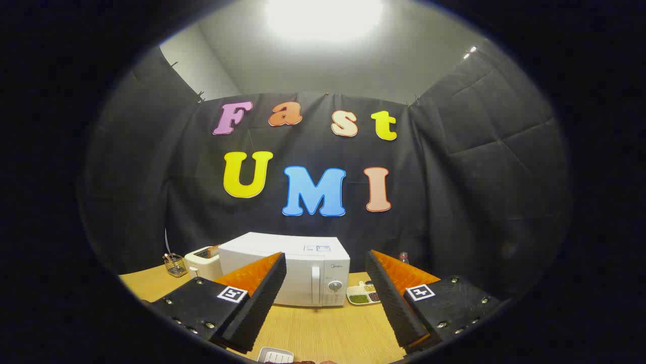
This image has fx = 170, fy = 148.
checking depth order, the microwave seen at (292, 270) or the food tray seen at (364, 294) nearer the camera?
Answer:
microwave
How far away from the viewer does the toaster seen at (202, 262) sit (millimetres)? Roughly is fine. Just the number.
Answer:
374
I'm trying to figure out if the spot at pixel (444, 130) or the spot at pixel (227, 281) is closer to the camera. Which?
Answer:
spot at pixel (227, 281)
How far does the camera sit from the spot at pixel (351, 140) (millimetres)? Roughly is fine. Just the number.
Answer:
960
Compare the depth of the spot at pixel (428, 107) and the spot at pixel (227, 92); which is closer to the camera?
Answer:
spot at pixel (428, 107)
